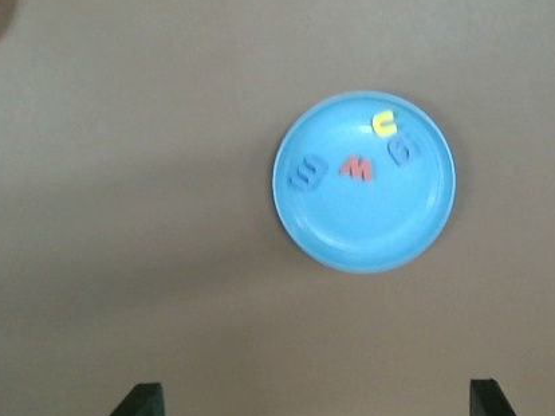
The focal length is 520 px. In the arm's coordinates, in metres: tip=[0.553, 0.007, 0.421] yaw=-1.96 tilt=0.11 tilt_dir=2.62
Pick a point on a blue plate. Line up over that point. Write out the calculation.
Blue plate: pixel (363, 173)
Going straight down, the gripper lands at: (344, 167)
Gap right in the image ≈ 0.021 m
Gap up in the image ≈ -0.007 m
Image right, in the arm's axes = (cos(yaw), sin(yaw)) = (cos(-1.96), sin(-1.96)) = (-0.379, -0.925)
Image up, in the arm's axes = (-sin(yaw), cos(yaw)) = (0.925, -0.379)
Move = gap right · image right + gap up · image up = 0.021 · (-0.379, -0.925) + (-0.007) · (0.925, -0.379) = (-0.014, -0.017) m
Target = tip + move = (0.553, 0.007) + (-0.014, -0.017) = (0.539, -0.010) m
Length of the move = √((-0.014)² + (-0.017)²) = 0.022 m
Lined up already (within 0.02 m)? 0.022 ≥ 0.02, so no
